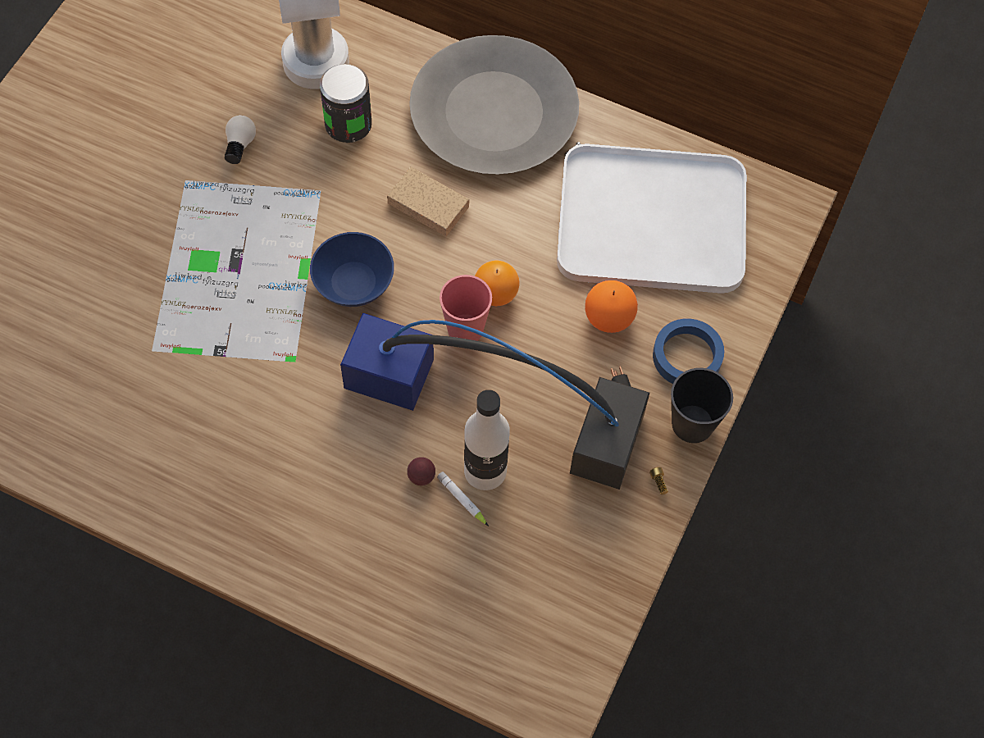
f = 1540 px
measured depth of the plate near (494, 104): 2.4 meters
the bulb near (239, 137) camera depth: 2.4 meters
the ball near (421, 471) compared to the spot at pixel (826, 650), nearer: The ball near (421, 471)
